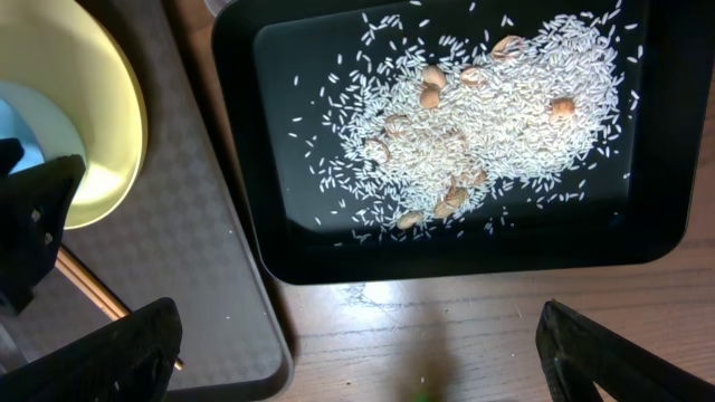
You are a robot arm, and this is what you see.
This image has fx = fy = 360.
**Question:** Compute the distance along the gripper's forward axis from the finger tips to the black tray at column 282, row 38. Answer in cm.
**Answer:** 19

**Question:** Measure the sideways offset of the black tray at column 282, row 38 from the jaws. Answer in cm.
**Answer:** left: 5

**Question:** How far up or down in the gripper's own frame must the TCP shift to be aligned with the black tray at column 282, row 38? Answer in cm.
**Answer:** up: 7

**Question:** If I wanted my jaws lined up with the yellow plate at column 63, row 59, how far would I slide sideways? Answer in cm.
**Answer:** left: 21

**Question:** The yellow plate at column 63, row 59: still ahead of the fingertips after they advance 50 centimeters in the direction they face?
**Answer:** No.

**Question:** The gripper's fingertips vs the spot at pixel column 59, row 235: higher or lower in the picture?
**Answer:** Lower.

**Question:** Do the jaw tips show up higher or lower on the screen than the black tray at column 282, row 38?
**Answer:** Lower.

